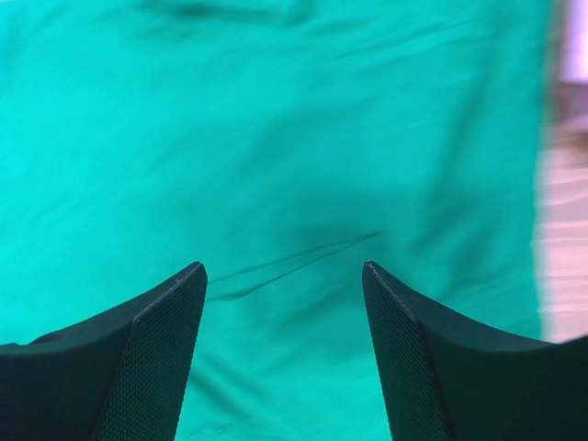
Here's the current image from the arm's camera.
[request] From the wrist camera view, how far is the green cloth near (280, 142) from the fingertips, in centimeters? A rough figure will do. Return JSON.
[reply] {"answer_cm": 8}
